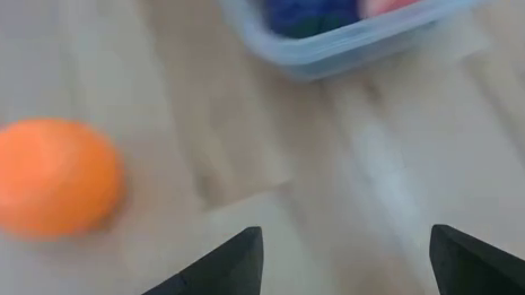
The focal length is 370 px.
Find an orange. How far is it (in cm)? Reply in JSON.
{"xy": [46, 173], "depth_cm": 13.8}
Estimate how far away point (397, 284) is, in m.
0.167
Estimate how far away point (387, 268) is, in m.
0.169
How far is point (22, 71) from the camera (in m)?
0.200
